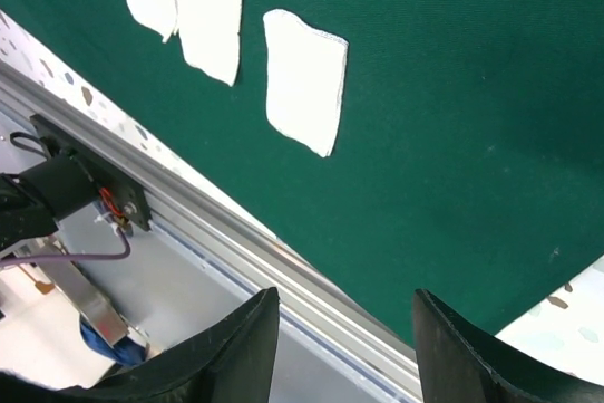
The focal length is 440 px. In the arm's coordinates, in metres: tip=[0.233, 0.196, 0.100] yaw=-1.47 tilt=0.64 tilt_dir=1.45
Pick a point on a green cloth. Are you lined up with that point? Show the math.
Green cloth: pixel (519, 121)
Spot straight below the gripper: (461, 171)
Offset right in the image ~ 0.019 m
Offset up in the image ~ 0.032 m
Image right, in the arm's axes = (cos(yaw), sin(yaw)) = (cos(-1.47), sin(-1.47)) = (0.101, -0.995)
Image up, in the arm's axes = (-sin(yaw), cos(yaw)) = (0.995, 0.101)
Move = offset right * image right + offset up * image up = 0.019 * (0.101, -0.995) + 0.032 * (0.995, 0.101) = (0.034, -0.016) m
New position = tip + move = (0.233, 0.196) + (0.034, -0.016) = (0.267, 0.180) m
Length of the move = sqrt(0.034**2 + (-0.016)**2) = 0.038 m
Lined up (within 0.02 m)? 0.038 >= 0.02, so no
